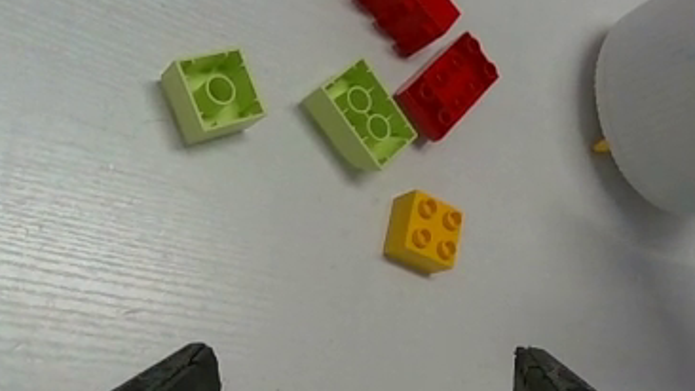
(1) Is the width of the green brick at pixel (356, 112) under 2 inches?
Solution: Yes
(2) The spot occupied by the yellow-green lego at pixel (207, 88) is where the green brick at pixel (356, 112) needs to end up; what move in the camera's left/right, up/down and forward/back directions gets it there?
Solution: Left by 2.4 inches, up by 0.0 inches, back by 1.7 inches
